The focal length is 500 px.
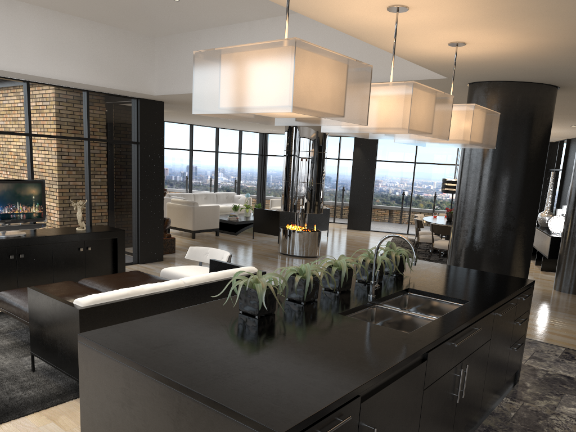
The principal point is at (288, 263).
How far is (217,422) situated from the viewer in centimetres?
167

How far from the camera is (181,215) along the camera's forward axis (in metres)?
11.6

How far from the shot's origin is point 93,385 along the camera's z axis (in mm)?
2170

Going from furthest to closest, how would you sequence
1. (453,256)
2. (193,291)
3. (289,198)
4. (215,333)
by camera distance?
(289,198)
(453,256)
(193,291)
(215,333)

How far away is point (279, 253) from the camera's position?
10277 millimetres

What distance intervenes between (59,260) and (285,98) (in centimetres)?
588

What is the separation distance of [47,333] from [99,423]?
6.72ft

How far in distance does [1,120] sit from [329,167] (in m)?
10.7

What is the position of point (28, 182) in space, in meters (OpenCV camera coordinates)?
(-3.39, -1.06, 6.49)

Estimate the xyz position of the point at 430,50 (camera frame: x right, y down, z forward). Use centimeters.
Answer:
(106, -158, 369)

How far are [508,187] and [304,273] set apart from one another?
3000 millimetres

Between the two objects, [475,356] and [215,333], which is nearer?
[215,333]

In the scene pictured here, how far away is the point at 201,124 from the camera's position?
44.4 feet

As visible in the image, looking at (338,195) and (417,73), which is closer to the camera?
(417,73)

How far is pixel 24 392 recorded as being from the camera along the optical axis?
3.81 m

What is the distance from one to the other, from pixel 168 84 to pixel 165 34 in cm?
68

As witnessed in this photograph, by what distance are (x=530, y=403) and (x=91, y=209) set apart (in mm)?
6567

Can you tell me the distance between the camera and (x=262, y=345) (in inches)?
86.4

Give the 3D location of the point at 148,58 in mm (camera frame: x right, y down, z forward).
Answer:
(-2071, -3043, 7358)

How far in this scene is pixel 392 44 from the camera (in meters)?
3.57

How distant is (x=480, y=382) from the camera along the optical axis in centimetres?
313

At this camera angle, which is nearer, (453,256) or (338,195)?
(453,256)

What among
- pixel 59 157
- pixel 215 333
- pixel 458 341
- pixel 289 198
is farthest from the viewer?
pixel 289 198
